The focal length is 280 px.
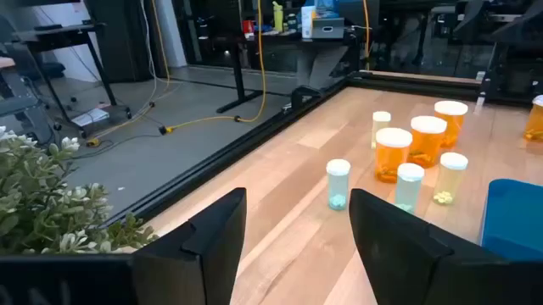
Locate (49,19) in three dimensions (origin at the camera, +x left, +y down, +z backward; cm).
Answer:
(239.7, -145.6, -290.5)

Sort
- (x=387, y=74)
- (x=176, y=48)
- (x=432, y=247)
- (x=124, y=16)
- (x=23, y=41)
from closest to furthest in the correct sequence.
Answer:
(x=432, y=247)
(x=387, y=74)
(x=23, y=41)
(x=124, y=16)
(x=176, y=48)

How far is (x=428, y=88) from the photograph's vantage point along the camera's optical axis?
0.67m

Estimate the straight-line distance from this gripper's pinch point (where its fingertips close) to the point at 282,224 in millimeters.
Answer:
228

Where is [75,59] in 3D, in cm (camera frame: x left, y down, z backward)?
(301.2, -144.7, -411.2)

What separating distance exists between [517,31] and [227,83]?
12.722 ft

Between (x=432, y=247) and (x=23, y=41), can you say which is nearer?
(x=432, y=247)

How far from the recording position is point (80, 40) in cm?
246.5

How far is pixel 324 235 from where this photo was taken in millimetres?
306

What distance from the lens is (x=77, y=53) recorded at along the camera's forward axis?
4057 mm

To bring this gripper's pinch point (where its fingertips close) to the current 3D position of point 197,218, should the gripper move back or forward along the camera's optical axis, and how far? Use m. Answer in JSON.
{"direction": "back", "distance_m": 0.031}

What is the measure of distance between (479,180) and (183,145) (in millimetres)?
2378

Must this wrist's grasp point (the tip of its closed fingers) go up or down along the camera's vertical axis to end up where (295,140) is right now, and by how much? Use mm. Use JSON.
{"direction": "up", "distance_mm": 47}

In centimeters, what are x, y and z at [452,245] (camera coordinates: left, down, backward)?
(-4.1, 2.1, -6.3)

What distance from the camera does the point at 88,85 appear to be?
431.3 cm

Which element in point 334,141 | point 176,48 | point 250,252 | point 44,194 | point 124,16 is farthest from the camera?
point 176,48

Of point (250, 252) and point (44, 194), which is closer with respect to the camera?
point (44, 194)

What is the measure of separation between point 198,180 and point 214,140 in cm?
215.3

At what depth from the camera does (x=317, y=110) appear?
0.63m

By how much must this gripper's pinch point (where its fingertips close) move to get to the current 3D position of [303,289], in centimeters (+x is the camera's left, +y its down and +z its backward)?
(-1.7, 10.5, -14.3)

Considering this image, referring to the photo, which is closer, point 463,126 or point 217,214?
point 217,214

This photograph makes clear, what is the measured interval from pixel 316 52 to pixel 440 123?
91.41 inches

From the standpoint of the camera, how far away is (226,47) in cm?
270.2

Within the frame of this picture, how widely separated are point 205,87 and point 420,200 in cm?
394.0

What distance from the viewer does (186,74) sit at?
15.352 feet

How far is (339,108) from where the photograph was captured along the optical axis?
630 mm

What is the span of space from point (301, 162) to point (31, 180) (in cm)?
34.0
